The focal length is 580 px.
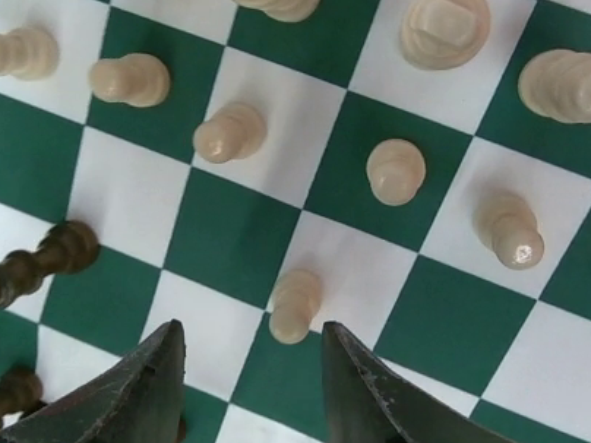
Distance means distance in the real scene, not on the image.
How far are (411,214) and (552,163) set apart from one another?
1.56 inches

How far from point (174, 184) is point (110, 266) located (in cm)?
3.9

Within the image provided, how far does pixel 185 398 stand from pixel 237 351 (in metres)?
0.029

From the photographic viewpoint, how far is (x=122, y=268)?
0.629 ft

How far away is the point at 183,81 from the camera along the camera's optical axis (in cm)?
17.1

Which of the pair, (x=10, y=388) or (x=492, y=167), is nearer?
(x=492, y=167)

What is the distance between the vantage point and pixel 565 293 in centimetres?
16.8

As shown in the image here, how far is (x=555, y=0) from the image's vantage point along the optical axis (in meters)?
0.150

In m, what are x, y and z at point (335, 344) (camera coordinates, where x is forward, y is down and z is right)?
(0.124, 0.027, 0.009)

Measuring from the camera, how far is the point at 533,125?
6.22 inches

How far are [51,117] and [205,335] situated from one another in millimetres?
87

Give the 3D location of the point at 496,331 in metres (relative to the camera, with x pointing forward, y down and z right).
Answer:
(0.175, 0.033, 0.061)

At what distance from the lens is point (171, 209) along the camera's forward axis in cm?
18.3

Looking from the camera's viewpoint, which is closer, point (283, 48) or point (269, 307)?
point (283, 48)

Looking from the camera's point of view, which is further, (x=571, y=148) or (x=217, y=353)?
(x=217, y=353)

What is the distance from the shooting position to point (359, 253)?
17.6 cm

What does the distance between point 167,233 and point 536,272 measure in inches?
4.45

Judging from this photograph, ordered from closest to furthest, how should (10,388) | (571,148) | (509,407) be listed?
1. (571,148)
2. (509,407)
3. (10,388)

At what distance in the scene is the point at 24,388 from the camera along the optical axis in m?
0.204

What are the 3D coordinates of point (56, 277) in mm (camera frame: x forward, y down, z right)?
(197, 20, -84)

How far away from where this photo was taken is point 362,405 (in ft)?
0.301

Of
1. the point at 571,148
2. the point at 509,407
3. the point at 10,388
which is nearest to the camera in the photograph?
the point at 571,148

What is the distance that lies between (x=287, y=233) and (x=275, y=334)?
0.111 ft
